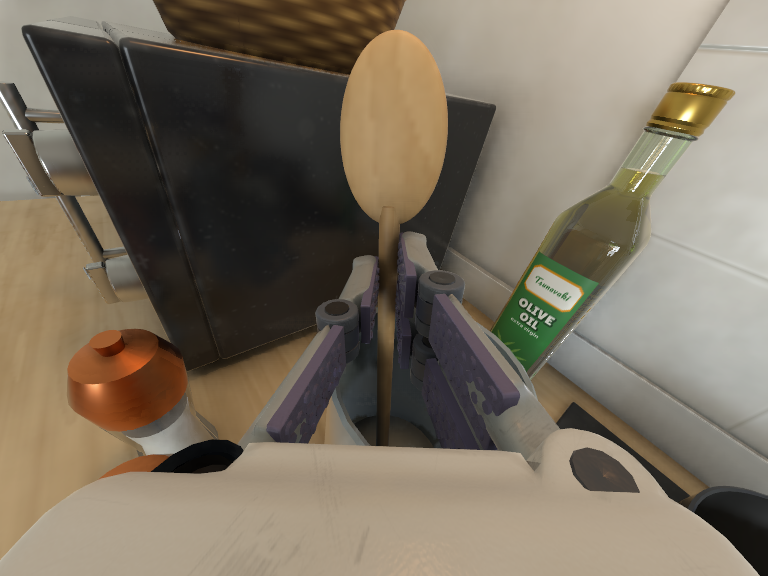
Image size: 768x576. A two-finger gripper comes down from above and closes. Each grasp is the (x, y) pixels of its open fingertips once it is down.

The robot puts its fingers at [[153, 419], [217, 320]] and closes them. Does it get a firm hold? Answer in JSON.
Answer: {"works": false, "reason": "slips"}

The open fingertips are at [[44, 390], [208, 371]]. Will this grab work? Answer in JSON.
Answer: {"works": true}

